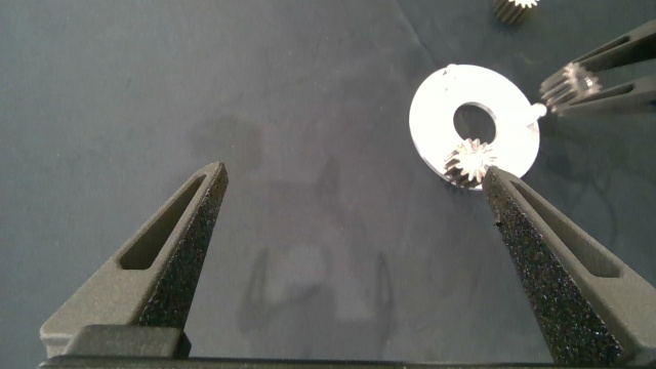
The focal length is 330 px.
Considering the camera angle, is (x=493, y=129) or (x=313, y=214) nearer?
(x=313, y=214)

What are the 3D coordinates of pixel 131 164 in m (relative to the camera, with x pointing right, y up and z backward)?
(-0.174, 0.018, -0.294)

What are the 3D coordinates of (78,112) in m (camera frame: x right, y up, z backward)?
(-0.228, 0.066, -0.302)

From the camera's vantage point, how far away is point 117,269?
0.245ft

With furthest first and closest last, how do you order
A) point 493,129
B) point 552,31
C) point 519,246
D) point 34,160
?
1. point 552,31
2. point 493,129
3. point 34,160
4. point 519,246

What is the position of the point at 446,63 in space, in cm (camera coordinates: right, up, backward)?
(13.1, 13.3, -36.3)

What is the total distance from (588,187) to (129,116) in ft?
1.51

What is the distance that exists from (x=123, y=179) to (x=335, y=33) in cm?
25.5

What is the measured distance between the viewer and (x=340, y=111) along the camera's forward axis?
332 mm

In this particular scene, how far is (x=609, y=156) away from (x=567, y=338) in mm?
375

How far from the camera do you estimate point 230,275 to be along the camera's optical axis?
279 millimetres

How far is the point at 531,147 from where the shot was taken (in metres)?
0.34

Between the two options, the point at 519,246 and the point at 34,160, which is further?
the point at 34,160

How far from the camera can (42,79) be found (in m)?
0.31

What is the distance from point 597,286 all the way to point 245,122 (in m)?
0.29

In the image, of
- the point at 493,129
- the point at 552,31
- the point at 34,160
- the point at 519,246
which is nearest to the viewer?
the point at 519,246

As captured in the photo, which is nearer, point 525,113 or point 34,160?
point 34,160

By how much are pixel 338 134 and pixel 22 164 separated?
0.915 ft

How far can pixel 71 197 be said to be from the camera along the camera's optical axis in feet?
0.92

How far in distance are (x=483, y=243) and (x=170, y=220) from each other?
294mm

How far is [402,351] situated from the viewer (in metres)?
0.28

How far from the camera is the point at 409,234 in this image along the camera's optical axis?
306 mm

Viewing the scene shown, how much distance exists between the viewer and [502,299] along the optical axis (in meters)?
0.30
